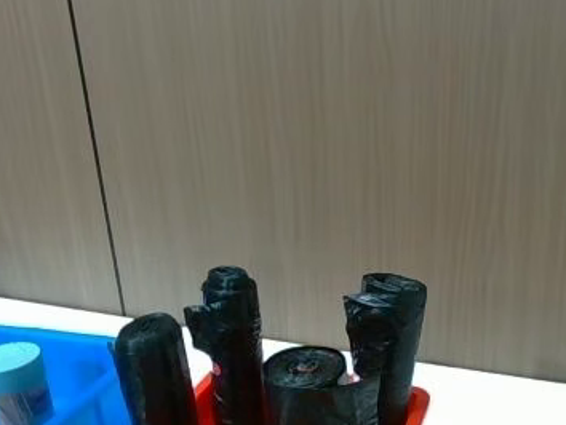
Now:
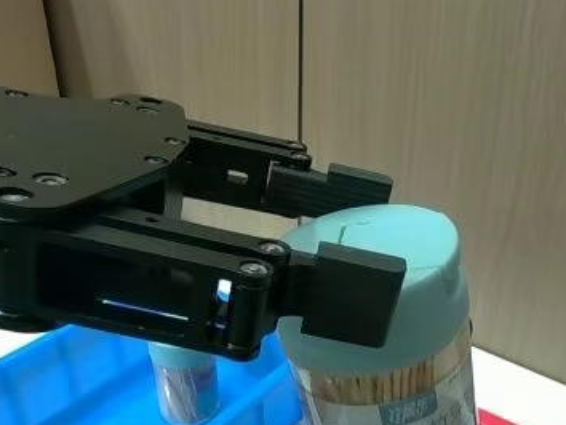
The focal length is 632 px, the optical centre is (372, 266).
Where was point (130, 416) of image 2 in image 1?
out of view
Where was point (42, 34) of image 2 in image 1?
out of view
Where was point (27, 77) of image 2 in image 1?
out of view
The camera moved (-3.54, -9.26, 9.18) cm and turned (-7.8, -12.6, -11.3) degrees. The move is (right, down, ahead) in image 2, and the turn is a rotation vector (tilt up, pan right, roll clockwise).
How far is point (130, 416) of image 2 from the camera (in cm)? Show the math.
In image 1: out of view, so can't triangulate
Depth: about 50.5 cm
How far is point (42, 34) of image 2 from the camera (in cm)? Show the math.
In image 1: out of view, so can't triangulate
Depth: about 79.4 cm
